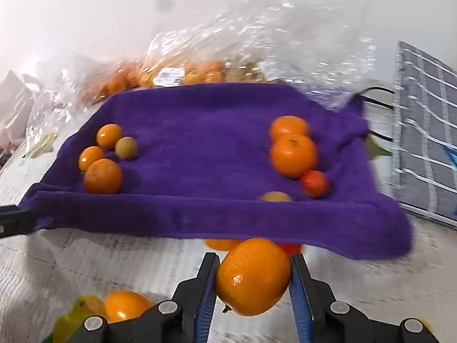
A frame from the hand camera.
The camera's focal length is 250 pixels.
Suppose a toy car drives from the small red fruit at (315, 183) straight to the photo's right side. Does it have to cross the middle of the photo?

no

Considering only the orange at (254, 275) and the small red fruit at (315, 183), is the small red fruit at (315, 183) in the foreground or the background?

the background

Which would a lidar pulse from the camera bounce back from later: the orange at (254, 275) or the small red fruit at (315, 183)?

the small red fruit

